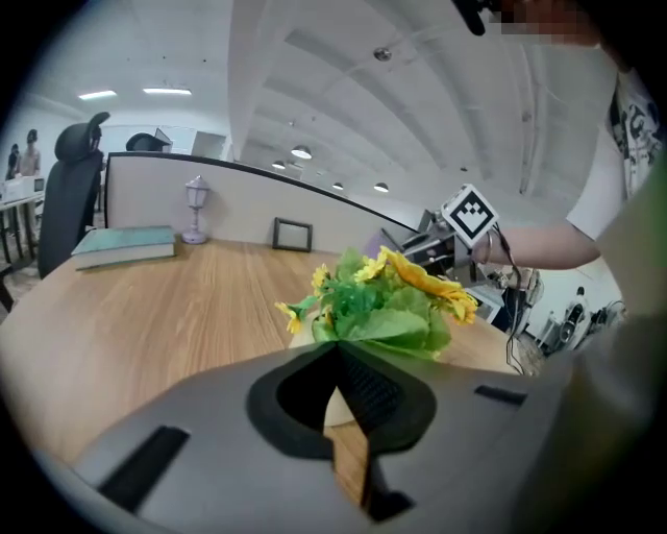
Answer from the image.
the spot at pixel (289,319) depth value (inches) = 9.4
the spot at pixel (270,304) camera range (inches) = 10.2
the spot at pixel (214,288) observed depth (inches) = 9.5
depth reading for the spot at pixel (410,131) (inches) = 111.4
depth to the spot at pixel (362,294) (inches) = 5.2
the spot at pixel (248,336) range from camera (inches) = 7.1
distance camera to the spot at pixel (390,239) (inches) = 10.7
